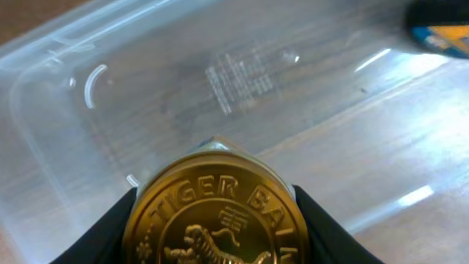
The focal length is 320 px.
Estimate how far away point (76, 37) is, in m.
0.223
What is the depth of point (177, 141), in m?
0.237
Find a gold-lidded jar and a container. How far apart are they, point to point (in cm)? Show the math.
Gold-lidded jar: pixel (216, 218), depth: about 7.1 cm
Container: pixel (245, 47), depth: about 23.2 cm
Difference in the image plane: about 6.2 cm
Depth difference = 23.2 - 7.1 = 16.1 cm
Straight-line distance = sqrt(difference in the image plane^2 + depth difference^2) = sqrt(6.2^2 + 16.1^2) = 17.3 cm
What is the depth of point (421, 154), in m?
0.251
